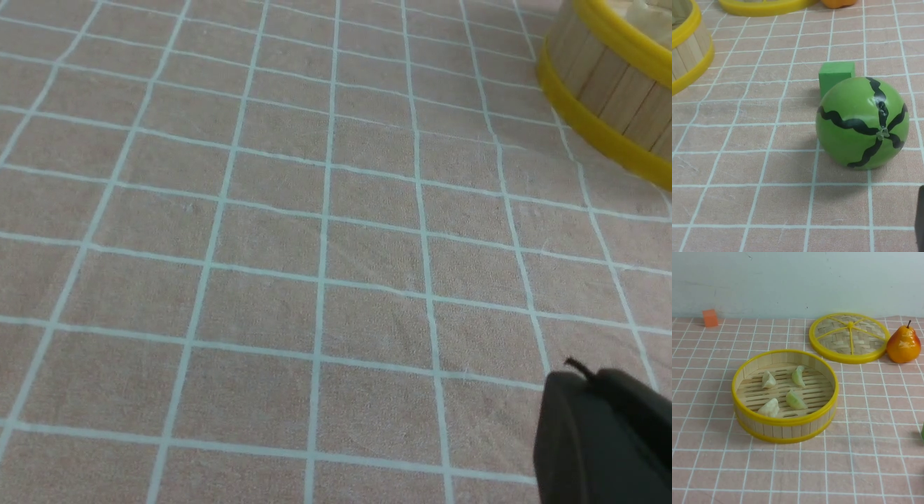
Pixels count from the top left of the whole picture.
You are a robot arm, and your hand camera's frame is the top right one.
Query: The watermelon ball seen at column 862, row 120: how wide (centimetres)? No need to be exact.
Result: About 7cm.
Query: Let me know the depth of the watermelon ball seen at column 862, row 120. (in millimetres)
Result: 232mm, roughly.
